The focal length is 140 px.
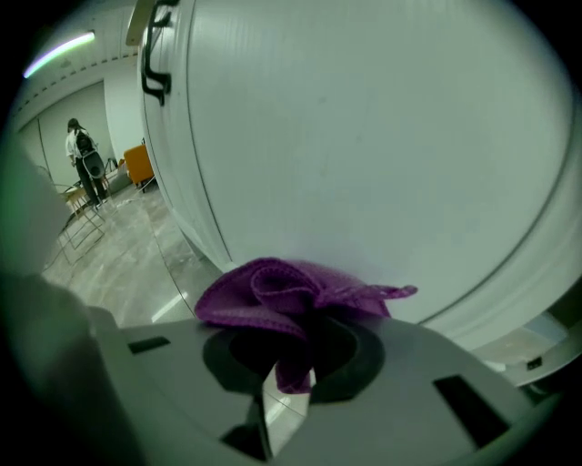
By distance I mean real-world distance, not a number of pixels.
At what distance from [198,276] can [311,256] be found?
538 millimetres

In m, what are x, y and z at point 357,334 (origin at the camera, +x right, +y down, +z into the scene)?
(0.032, 0.052, 0.056)

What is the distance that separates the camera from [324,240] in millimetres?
65

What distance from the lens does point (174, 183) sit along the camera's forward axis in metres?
0.174

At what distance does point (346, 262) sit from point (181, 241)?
788mm

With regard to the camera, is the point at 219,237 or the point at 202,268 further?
the point at 202,268

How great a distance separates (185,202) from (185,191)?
54 millimetres

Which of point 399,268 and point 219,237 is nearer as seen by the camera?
point 399,268

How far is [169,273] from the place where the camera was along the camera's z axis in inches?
17.32

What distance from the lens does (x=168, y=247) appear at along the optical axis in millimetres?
545

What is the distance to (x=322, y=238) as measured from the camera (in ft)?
0.213

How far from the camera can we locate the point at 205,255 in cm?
51.8

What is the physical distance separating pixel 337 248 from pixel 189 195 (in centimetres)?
18.5

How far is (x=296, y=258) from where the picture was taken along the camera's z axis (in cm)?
8.4

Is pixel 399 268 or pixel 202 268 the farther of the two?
pixel 202 268

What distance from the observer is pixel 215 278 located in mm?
450

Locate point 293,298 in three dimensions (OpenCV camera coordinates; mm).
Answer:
(-1, 47, 90)

